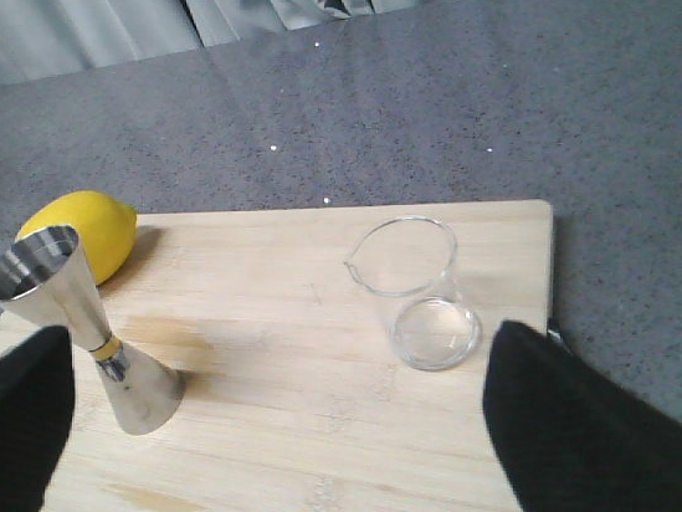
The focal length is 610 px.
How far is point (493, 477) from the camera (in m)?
0.247
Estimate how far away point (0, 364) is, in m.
0.095
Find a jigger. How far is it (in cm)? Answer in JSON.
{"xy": [40, 281], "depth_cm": 28.9}
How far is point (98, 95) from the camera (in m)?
0.782
